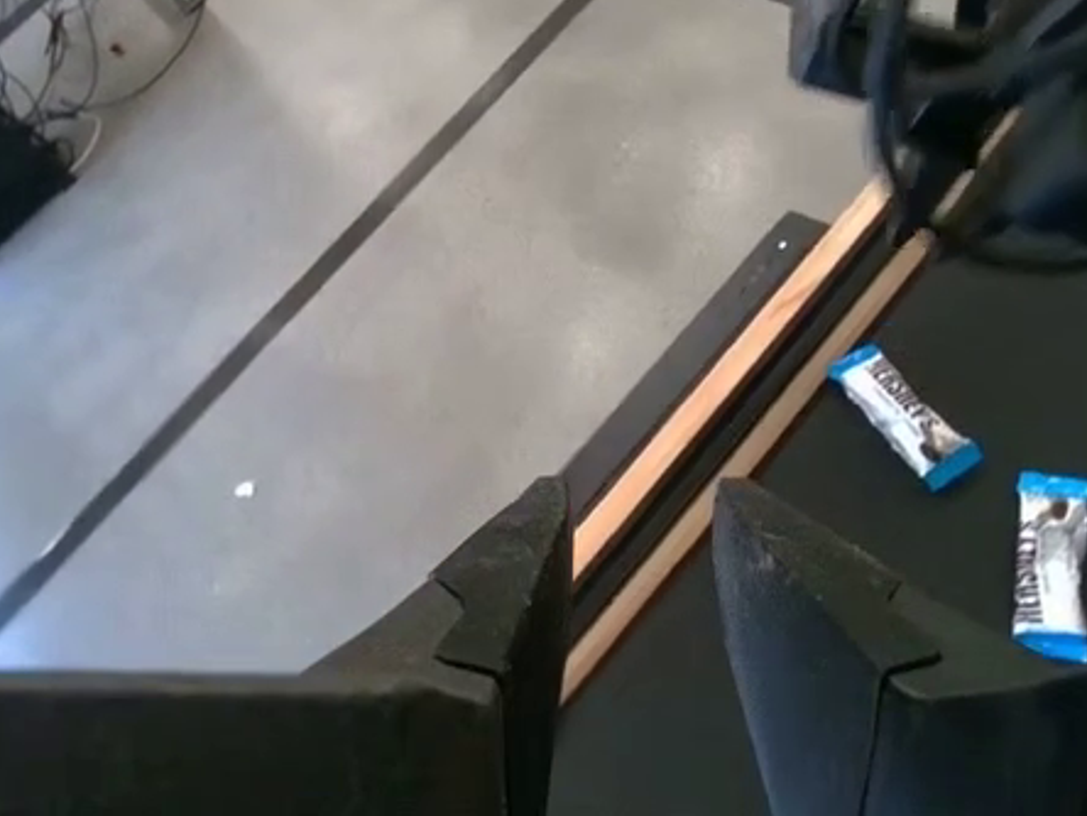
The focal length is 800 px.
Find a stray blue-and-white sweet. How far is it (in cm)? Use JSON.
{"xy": [929, 444], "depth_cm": 42.2}
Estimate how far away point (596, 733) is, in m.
0.43
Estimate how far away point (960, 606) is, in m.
0.40
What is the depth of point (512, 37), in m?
2.04
